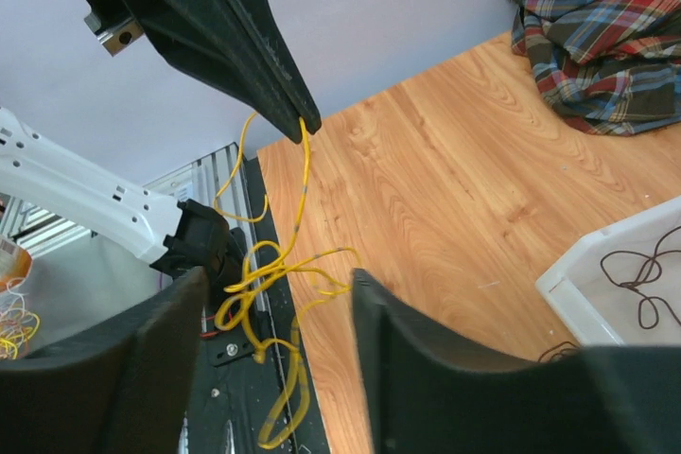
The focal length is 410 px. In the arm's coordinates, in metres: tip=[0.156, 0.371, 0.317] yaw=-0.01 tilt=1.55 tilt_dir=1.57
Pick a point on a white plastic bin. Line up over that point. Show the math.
White plastic bin: at (587, 317)
Going straight down, the gripper lands at: (406, 444)
Error right in the image ≈ 0.171 m
Error up in the image ≈ 0.076 m
Image right, in the arm's axes = (cos(yaw), sin(yaw)) = (cos(-0.01), sin(-0.01)) = (1.000, -0.010)
Image up, in the arm's axes = (-sin(yaw), cos(yaw)) = (0.010, 1.000)
Move = error right × image right + error up × image up = 0.171 × (1.000, -0.010) + 0.076 × (0.010, 1.000) = (0.172, 0.074) m
Target = tip + move = (0.156, 0.371) + (0.172, 0.074) = (0.328, 0.445) m
Distance to move = √(0.172² + 0.074²) = 0.187 m
Already lined up (within 0.02 m)? 0.187 ≥ 0.02, so no
